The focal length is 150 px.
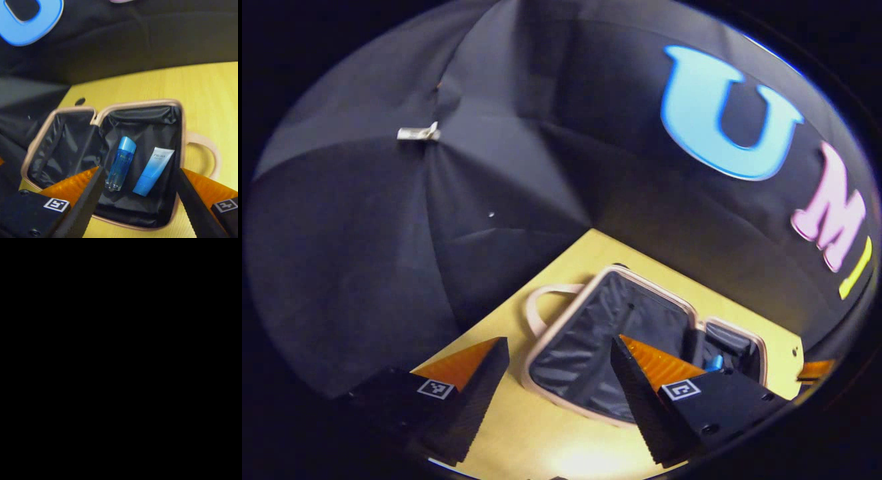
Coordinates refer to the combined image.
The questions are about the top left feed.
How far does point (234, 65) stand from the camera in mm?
385

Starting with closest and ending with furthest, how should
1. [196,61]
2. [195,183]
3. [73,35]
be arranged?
[195,183] < [73,35] < [196,61]

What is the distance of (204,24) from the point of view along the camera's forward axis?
273mm

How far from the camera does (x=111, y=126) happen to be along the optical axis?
0.423 metres

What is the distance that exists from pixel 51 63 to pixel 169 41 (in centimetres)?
42.0

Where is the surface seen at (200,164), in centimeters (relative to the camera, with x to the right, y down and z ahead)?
(17.3, 11.6, 26.6)

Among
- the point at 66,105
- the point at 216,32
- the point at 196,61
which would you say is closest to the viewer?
the point at 216,32

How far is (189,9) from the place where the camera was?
24.0 centimetres

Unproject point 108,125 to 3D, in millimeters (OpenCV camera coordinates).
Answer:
(-30, 21, 415)

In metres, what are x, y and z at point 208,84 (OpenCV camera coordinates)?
(0.289, -0.125, 0.392)

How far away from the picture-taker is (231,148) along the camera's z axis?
24.9 centimetres

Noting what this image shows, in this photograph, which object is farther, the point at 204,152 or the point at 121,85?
the point at 121,85

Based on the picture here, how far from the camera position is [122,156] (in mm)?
329

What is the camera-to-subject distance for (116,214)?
246 mm

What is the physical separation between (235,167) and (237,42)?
435 mm

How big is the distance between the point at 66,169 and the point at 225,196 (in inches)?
13.51

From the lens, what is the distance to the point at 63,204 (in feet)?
0.244

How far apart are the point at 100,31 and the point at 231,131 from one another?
1.559ft

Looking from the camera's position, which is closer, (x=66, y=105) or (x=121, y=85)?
(x=121, y=85)

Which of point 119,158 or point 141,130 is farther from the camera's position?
point 141,130

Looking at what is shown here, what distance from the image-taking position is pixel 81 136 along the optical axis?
37.7 cm

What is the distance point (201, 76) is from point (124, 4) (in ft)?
1.203

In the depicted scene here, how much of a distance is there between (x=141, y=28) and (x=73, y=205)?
17.57 inches
